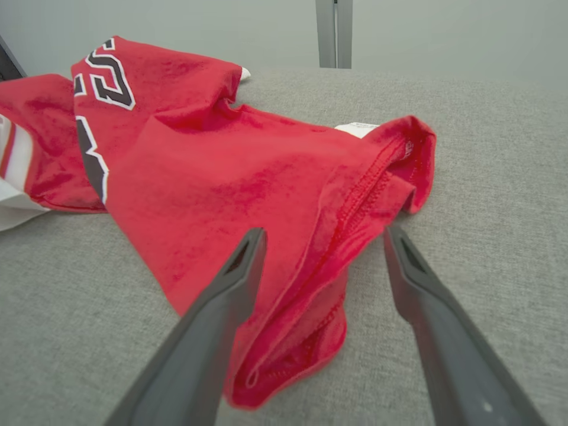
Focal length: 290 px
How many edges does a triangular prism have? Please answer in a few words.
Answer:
Nine edges
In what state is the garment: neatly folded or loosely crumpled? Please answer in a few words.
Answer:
Loosely crumpled
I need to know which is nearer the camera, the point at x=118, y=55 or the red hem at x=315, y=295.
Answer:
The red hem at x=315, y=295 is closer.
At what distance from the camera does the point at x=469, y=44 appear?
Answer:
It's 52.4 cm away.
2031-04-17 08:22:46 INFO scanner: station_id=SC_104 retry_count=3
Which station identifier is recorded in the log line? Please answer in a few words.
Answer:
SC_104
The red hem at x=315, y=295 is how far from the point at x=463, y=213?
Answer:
About 10.0 cm apart.
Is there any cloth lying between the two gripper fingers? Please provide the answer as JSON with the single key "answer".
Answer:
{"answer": "yes"}
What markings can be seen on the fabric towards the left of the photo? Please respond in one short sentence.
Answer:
The fabric bears bold white and black lettering or numbering.
